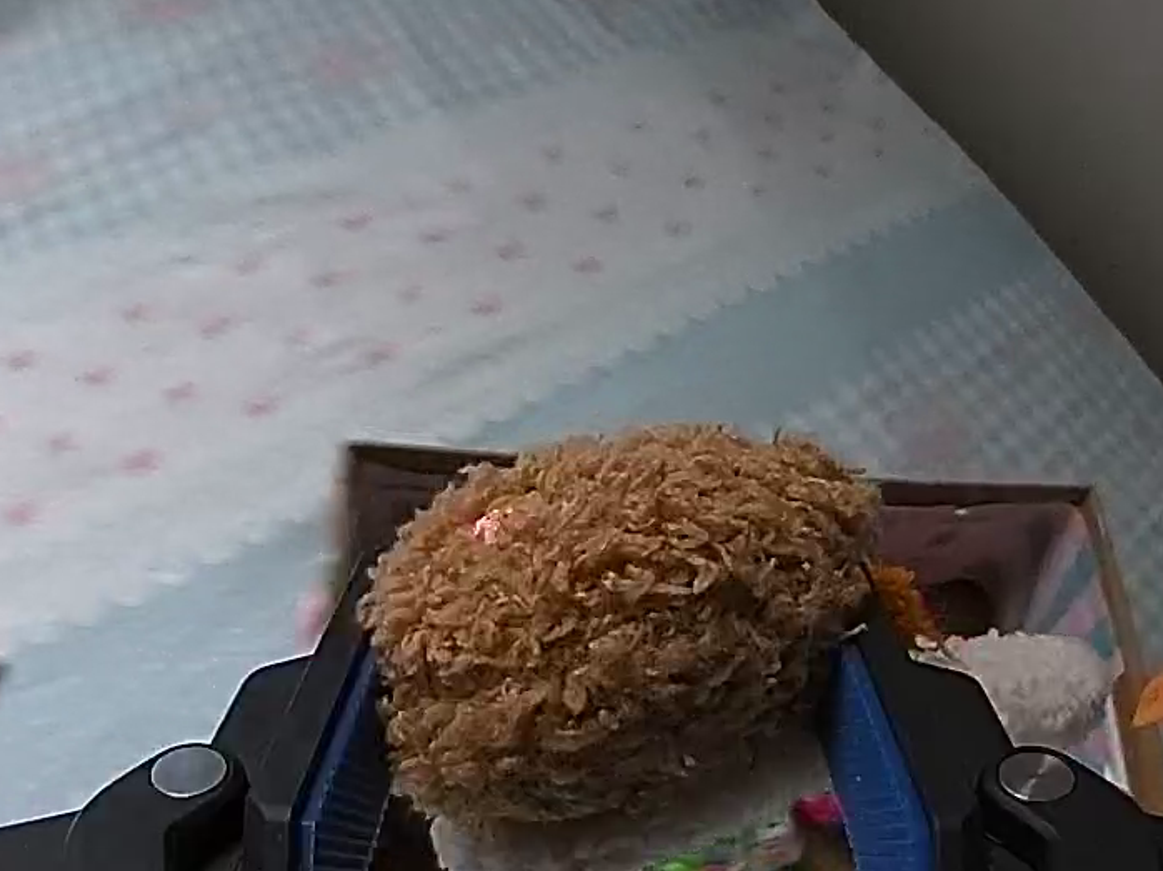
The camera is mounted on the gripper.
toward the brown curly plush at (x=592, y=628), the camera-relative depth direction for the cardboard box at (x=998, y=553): closer
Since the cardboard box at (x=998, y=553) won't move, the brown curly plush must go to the right in the image to meet it.
